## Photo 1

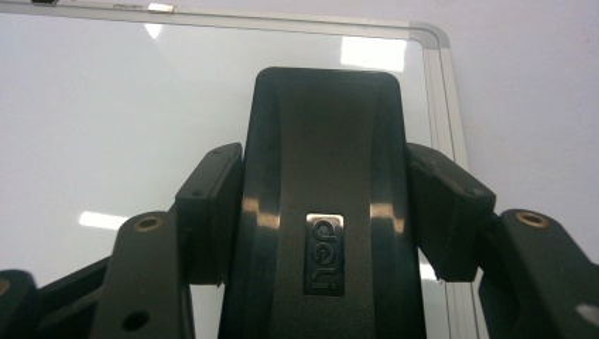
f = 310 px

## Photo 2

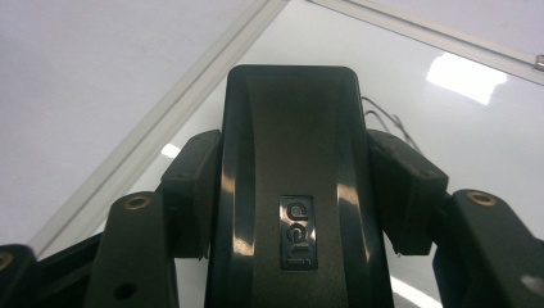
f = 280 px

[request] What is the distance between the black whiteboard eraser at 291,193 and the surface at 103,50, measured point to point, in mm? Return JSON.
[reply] {"estimate_mm": 157}
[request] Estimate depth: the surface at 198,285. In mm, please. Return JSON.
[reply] {"estimate_mm": 96}
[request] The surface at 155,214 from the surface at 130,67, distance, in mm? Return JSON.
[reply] {"estimate_mm": 128}
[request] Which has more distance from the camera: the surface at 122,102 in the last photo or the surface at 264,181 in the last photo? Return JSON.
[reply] {"estimate": "surface at 122,102 in the last photo"}
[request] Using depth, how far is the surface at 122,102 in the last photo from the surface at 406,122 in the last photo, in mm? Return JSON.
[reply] {"estimate_mm": 146}
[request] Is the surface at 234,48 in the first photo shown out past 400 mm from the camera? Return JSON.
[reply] {"estimate": false}
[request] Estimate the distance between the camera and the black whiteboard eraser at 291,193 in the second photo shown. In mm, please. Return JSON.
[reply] {"estimate_mm": 77}
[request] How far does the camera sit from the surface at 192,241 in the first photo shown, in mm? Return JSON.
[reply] {"estimate_mm": 70}
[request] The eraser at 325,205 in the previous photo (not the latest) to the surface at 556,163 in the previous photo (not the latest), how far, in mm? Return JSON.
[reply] {"estimate_mm": 167}
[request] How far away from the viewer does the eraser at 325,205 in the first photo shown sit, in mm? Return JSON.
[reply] {"estimate_mm": 77}
